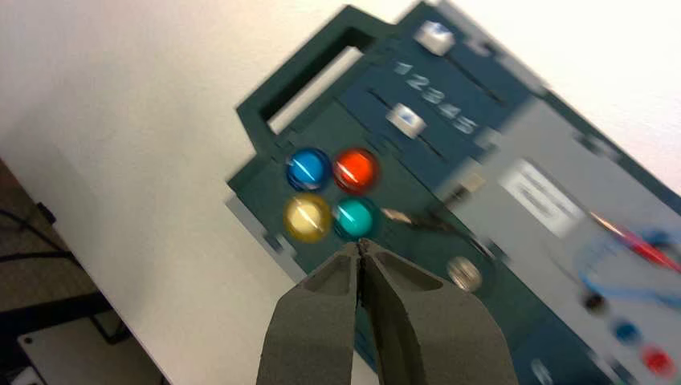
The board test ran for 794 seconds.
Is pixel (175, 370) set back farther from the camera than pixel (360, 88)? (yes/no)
yes
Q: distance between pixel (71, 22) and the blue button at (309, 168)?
Looks like 36.3 cm.
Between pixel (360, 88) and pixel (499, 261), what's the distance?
Straight line: 15.0 cm.
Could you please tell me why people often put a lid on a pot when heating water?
A lid keeps the heat in, so the water warms up faster.
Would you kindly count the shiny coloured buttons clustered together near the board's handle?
There are four shiny coloured buttons in the cluster.
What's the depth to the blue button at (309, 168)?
The blue button at (309, 168) sits about 23.1 cm away.
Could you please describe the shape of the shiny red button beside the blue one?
The red button is round.
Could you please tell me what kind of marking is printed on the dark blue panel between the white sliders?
A row of white numbers is printed there.
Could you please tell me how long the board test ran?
The board test ran for 794 seconds.
